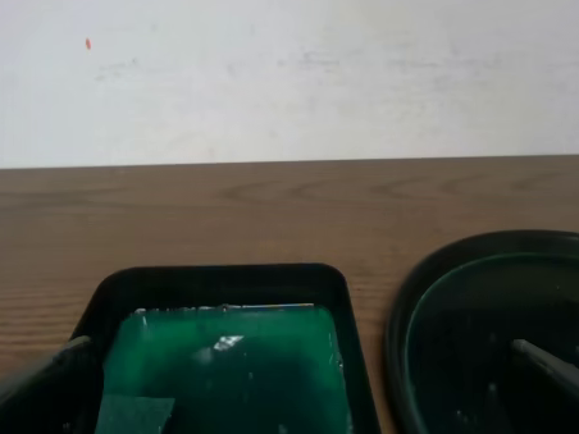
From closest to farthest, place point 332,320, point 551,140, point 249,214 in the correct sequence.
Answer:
point 332,320 < point 249,214 < point 551,140

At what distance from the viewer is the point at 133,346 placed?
31.0 cm

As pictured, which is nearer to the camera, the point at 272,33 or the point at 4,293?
the point at 4,293

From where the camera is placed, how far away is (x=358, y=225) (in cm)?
45.9

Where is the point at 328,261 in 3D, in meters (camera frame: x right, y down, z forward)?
(0.038, 0.043, 0.403)

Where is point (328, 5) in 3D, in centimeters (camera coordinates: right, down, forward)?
(4.9, -26.2, 51.1)

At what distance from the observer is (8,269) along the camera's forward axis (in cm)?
39.2

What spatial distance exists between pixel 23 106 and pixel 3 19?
102mm

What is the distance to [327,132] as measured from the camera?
0.589 m

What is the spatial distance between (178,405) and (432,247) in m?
0.281

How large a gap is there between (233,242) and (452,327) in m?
0.223

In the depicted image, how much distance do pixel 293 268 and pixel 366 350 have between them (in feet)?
0.271

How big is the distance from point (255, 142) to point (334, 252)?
0.792 feet

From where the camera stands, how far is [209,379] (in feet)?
0.938

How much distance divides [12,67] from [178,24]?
0.214 m

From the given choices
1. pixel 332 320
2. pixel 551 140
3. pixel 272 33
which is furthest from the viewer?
pixel 551 140

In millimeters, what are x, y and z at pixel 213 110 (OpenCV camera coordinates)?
(-102, -143, 562)

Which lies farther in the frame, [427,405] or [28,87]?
[28,87]

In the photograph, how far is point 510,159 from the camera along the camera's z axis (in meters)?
0.620

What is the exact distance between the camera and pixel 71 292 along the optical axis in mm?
365

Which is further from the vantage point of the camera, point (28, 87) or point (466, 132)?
point (466, 132)

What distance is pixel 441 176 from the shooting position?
0.566 meters

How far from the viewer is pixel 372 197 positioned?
0.515 m
